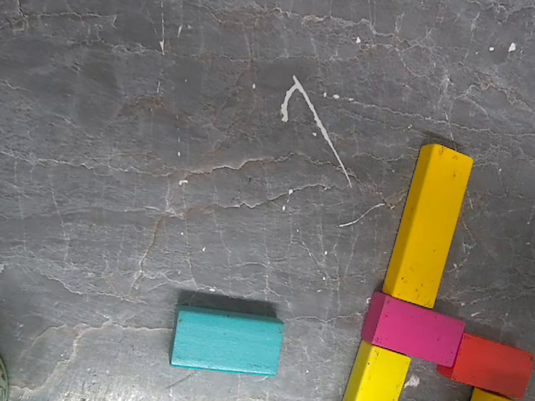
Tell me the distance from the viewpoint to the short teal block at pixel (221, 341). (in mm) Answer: roughly 239 millimetres
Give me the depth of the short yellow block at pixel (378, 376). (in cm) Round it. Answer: roughly 26 centimetres
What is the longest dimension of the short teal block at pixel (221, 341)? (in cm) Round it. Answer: roughly 6 centimetres
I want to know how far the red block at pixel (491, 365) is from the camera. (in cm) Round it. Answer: roughly 28 centimetres
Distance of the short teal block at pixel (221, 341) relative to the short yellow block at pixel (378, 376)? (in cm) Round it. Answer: roughly 10 centimetres
